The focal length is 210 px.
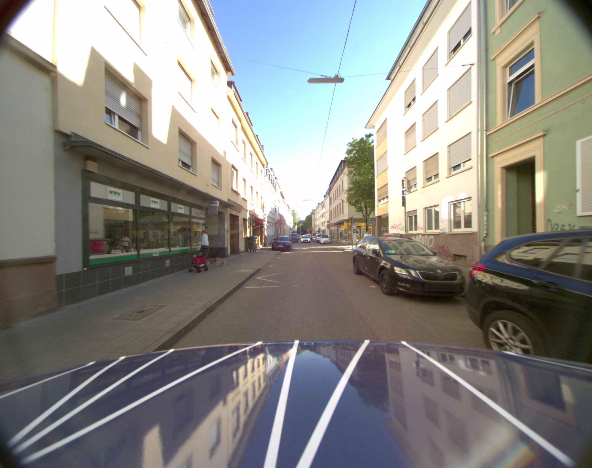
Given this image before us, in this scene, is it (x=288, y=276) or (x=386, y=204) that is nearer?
(x=288, y=276)

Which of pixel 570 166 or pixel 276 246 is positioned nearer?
pixel 570 166

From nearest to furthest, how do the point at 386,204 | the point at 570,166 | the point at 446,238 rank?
the point at 570,166
the point at 446,238
the point at 386,204

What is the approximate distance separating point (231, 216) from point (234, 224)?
1294 mm

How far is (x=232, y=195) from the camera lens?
14.0 m

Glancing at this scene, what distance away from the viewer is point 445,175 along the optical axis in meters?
9.90

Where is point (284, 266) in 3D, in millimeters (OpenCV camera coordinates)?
(-716, 1610, 11224)

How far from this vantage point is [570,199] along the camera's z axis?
17.3 feet

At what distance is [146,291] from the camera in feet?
19.1

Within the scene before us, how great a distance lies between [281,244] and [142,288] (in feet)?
45.0

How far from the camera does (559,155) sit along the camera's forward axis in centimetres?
551

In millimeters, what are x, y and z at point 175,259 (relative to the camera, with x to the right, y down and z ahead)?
(-4598, 881, 7848)

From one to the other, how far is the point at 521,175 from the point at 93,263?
43.2 ft

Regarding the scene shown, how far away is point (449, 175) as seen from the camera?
967cm

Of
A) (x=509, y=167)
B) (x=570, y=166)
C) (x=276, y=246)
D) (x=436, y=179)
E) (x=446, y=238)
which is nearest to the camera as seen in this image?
(x=570, y=166)

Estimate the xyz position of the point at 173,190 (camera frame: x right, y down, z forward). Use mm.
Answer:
(-4378, -1631, 7343)

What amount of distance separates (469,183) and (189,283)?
37.1 ft

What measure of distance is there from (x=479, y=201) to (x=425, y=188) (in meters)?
3.68

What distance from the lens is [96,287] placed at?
485cm

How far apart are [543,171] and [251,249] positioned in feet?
52.3

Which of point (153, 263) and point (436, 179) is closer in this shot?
point (153, 263)

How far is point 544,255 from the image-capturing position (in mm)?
2089

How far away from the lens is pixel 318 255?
1569cm
